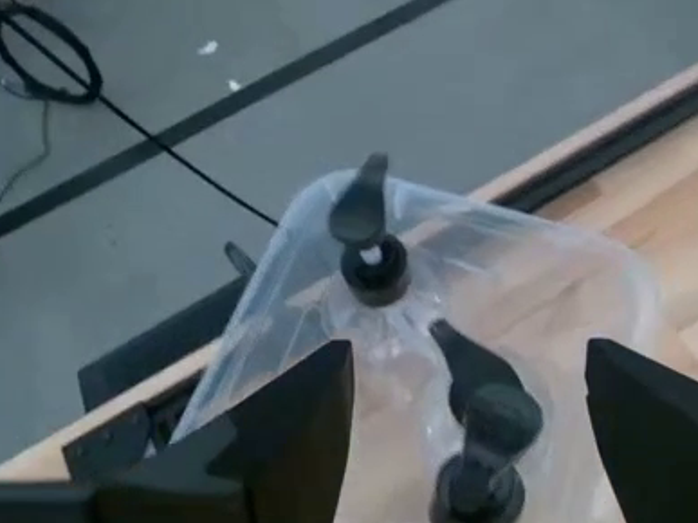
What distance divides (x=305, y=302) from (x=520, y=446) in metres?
0.188

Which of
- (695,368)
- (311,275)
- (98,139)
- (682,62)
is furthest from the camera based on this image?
(98,139)

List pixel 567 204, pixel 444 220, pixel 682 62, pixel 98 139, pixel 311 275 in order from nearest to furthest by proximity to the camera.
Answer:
1. pixel 444 220
2. pixel 311 275
3. pixel 567 204
4. pixel 682 62
5. pixel 98 139

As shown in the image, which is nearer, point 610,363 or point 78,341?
point 610,363

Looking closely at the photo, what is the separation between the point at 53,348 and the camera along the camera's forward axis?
1.461 metres

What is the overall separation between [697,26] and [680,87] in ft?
4.329

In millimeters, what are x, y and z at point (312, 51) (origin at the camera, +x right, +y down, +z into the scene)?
(-96, -593, 1677)

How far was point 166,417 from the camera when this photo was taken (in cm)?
41.4

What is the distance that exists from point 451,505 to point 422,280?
0.408ft

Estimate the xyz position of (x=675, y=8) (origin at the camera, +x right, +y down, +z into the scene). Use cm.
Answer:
(89.4, -69.7, 150.1)

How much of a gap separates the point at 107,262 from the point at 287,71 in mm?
697

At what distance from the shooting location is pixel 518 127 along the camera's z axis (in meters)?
1.445

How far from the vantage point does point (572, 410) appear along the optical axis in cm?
37.6

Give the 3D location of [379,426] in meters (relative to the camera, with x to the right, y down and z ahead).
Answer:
(0.022, 0.113, 0.400)

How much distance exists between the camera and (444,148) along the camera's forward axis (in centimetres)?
146.3

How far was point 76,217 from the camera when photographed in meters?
1.604

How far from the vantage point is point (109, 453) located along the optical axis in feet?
1.333

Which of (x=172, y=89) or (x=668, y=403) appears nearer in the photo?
(x=668, y=403)

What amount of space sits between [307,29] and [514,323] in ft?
4.947

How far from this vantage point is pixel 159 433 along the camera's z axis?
0.410 m

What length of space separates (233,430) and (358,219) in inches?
6.29

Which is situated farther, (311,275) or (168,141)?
(168,141)

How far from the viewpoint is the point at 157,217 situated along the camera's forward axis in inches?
61.14
